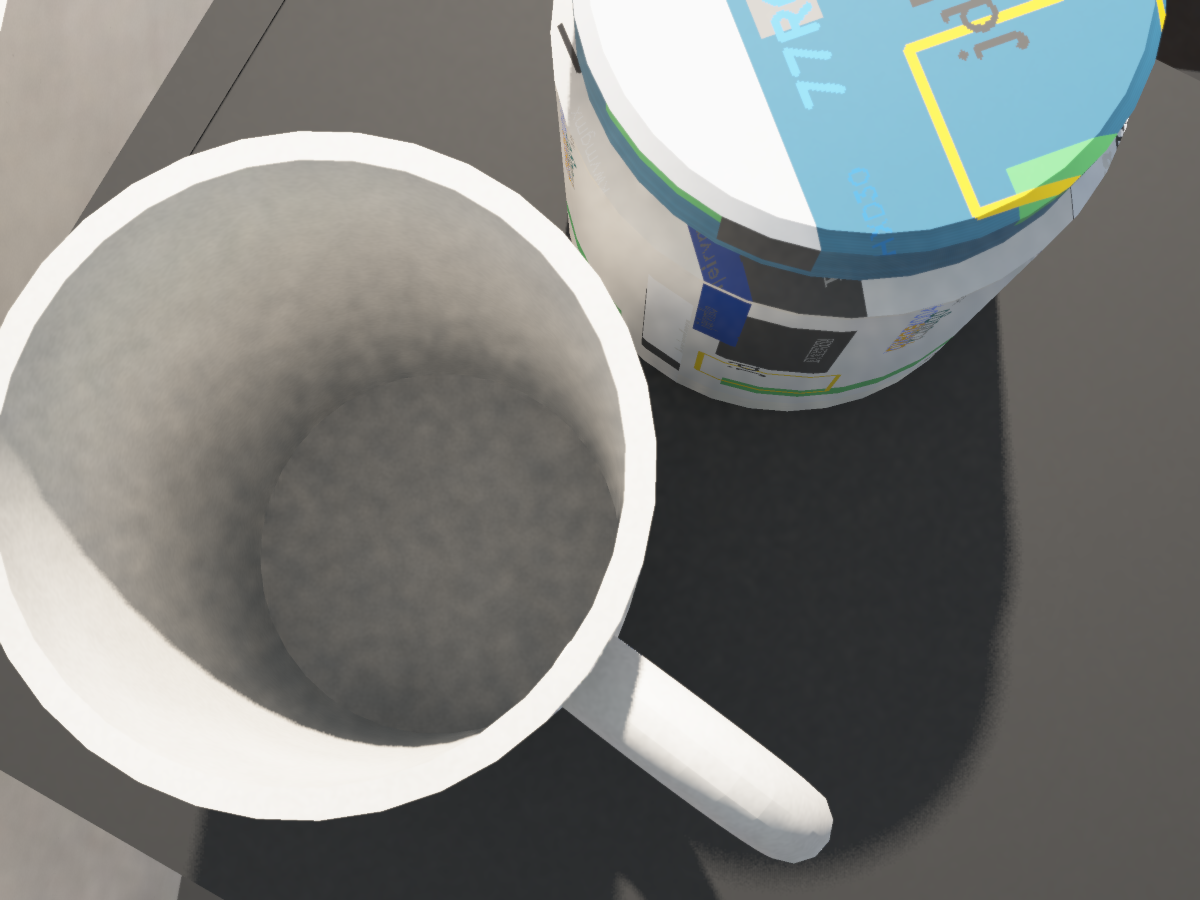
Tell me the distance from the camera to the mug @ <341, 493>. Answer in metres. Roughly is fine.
0.25
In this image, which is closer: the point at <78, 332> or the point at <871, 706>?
point at <78, 332>
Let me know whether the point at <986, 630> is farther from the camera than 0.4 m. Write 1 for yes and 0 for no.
0
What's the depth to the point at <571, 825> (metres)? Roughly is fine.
0.25
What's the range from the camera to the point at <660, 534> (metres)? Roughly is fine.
0.26
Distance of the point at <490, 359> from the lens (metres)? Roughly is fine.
0.24
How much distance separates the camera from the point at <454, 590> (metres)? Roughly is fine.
0.25
